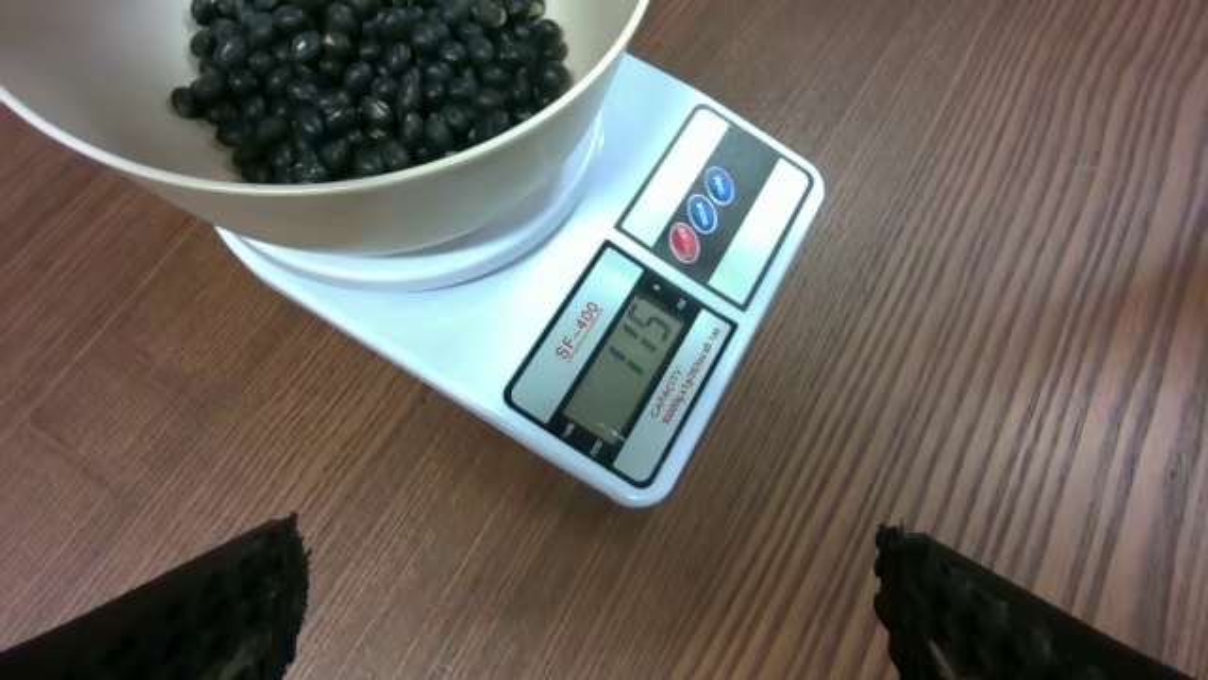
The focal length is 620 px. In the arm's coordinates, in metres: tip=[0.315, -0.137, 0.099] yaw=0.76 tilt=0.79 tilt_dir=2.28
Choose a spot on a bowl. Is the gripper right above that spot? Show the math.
Bowl: at (99, 59)
Where the gripper would land: (584, 557)
Gap right in the picture ≈ -0.141 m
Gap up in the picture ≈ 0.130 m
Picture right, in the arm's axes = (cos(yaw), sin(yaw)) = (cos(0.76), sin(0.76)) = (0.725, 0.689)
Picture up, in the arm's axes = (-sin(yaw), cos(yaw)) = (-0.689, 0.725)
Move = gap right · picture right + gap up · picture up = -0.141 · (0.725, 0.689) + 0.130 · (-0.689, 0.725) = (-0.192, -0.003) m
Target = tip + move = (0.315, -0.137) + (-0.192, -0.003) = (0.123, -0.140) m
Length of the move = √((-0.192)² + (-0.003)²) = 0.192 m
Lined up (within 0.02 m)? 0.192 ≥ 0.02, so no
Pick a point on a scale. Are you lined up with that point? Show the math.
Scale: at (576, 318)
Where the gripper would land: (584, 557)
Gap right in the picture ≈ -0.005 m
Gap up in the picture ≈ 0.076 m
Picture right, in the arm's axes = (cos(yaw), sin(yaw)) = (cos(0.76), sin(0.76)) = (0.725, 0.689)
Picture up, in the arm's axes = (-sin(yaw), cos(yaw)) = (-0.689, 0.725)
Move = gap right · picture right + gap up · picture up = -0.005 · (0.725, 0.689) + 0.076 · (-0.689, 0.725) = (-0.056, 0.052) m
Target = tip + move = (0.315, -0.137) + (-0.056, 0.052) = (0.259, -0.085) m
Length of the move = √((-0.056)² + 0.052²) = 0.076 m
Lined up (within 0.02 m)? 0.076 ≥ 0.02, so no
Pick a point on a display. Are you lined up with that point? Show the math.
Display: at (638, 342)
Where the gripper would land: (584, 557)
Gap right in the picture ≈ 0.017 m
Gap up in the picture ≈ 0.070 m
Picture right, in the arm's axes = (cos(yaw), sin(yaw)) = (cos(0.76), sin(0.76)) = (0.725, 0.689)
Picture up, in the arm's axes = (-sin(yaw), cos(yaw)) = (-0.689, 0.725)
Move = gap right · picture right + gap up · picture up = 0.017 · (0.725, 0.689) + 0.070 · (-0.689, 0.725) = (-0.036, 0.062) m
Target = tip + move = (0.315, -0.137) + (-0.036, 0.062) = (0.279, -0.075) m
Length of the move = √((-0.036)² + 0.062²) = 0.072 m
Lined up (within 0.02 m)? 0.072 ≥ 0.02, so no
